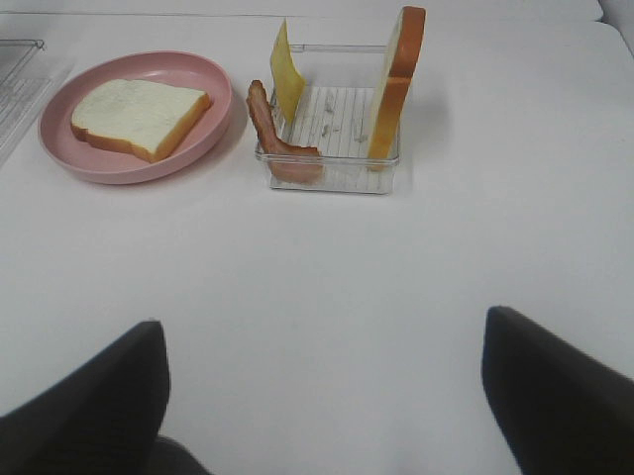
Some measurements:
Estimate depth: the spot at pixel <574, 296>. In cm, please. 39.6
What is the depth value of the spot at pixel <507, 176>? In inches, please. 19.0
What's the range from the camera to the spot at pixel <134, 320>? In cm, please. 40.3
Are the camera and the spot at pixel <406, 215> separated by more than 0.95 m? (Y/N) N
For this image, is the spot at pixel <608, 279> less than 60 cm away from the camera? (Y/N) Y
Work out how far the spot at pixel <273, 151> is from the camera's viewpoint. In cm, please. 45.9
